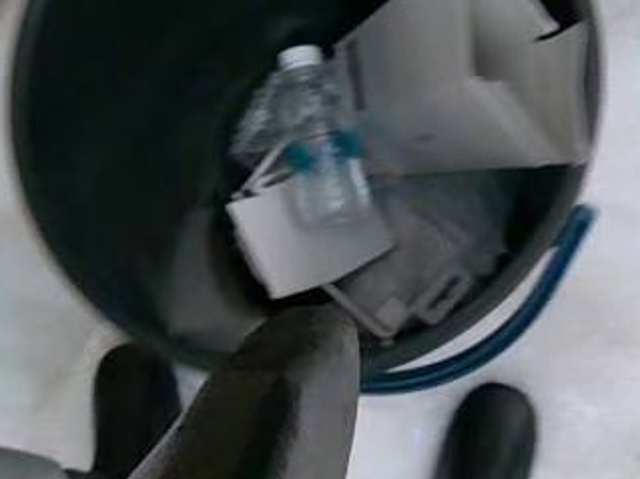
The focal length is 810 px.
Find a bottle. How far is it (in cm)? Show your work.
Pixel: (324, 153)
Edges: (300, 47), (338, 223)
Apparent size = sqrt((338 - 300)^2 + (223 - 47)^2) = 180 px
Actual size: about 13.1 cm
Distance from the camera = focal length * actual size / apparent size = 810 * 13.1 / 180 = 59.0 cm
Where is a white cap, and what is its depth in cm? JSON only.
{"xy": [305, 55], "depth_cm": 59.2}
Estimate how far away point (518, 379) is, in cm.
63.7
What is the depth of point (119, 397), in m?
0.633
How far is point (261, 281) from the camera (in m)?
0.603
